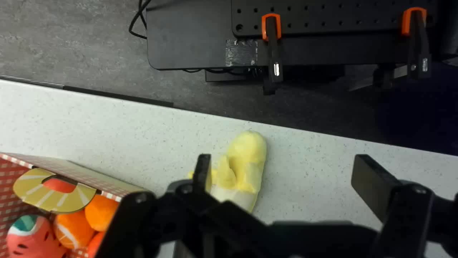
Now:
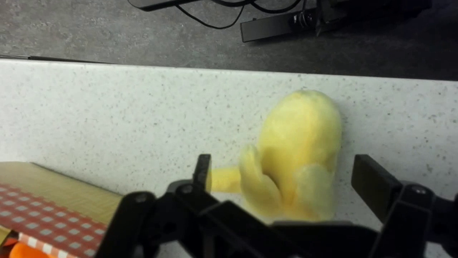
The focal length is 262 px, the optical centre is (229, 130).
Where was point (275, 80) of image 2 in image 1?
[236, 123]
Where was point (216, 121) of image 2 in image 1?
[202, 142]
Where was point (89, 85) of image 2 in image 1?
[123, 113]
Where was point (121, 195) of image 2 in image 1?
[134, 185]
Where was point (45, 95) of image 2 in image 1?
[89, 116]
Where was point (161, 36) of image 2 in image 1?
[133, 65]
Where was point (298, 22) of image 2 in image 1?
[252, 73]
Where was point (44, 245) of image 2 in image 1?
[117, 196]
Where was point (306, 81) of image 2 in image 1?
[252, 126]
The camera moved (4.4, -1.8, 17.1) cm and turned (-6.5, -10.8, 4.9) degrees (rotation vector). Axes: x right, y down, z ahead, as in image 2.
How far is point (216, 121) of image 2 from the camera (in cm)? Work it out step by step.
Same point in image 1: (202, 142)
Lens distortion: small
Corrected for the turn = (202, 142) rotated by (6.5, 10.8, -4.9) degrees = (251, 112)
Shift in x = 251 - 216 = 35 px
Pixels from centre = 251 - 229 = 22 px
Depth = (focal length · move right - pixels from centre · move ahead) / shift = (262 · 4.4 - 22 · 17.1) / 35 = (1152.8 - 376.2) / 35 = 776.6 / 35 = 22.2 cm
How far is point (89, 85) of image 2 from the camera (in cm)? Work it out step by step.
Same point in image 1: (123, 113)
Lens distortion: small
Corrected for the turn = (123, 113) rotated by (6.5, 10.8, -4.9) degrees = (174, 91)
Shift in x = 174 - 89 = 85 px
Pixels from centre = 174 - 229 = -55 px
Depth = (focal length · move right - pixels from centre · move ahead) / shift = (262 · 4.4 - (-55) · 17.1) / 85 = (1152.8 - (-940.5)) / 85 = 2093.3 / 85 = 24.6 cm
